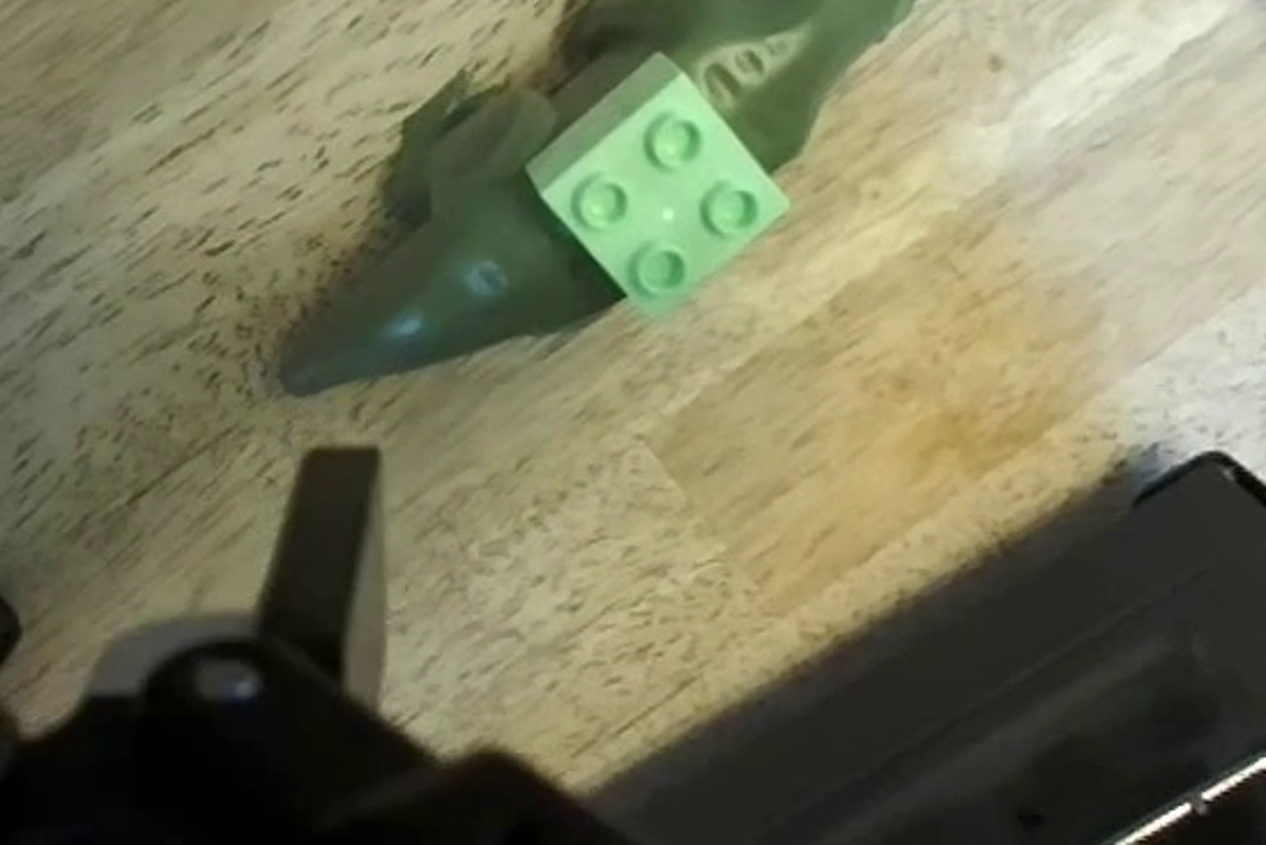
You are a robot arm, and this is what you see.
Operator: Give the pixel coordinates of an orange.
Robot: No orange visible.
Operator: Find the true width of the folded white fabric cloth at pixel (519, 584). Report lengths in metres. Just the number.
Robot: Not in frame.
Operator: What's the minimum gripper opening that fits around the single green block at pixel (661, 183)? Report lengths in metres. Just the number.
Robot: 0.032
